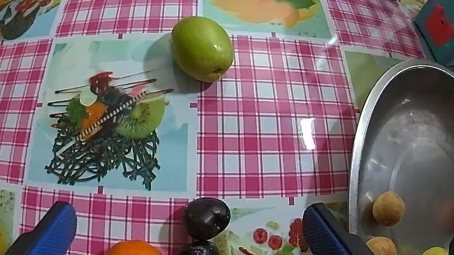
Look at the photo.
If the small brown fruit near (388, 208) slid into the green fruit near (144, 118), which way would the green fruit near (144, 118) get knocked from the camera's view, left or right? left
If a divider were set up midway between the small brown fruit near (388, 208) and the green apple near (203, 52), which compartment would the small brown fruit near (388, 208) end up in, from the camera's view: left or right? right
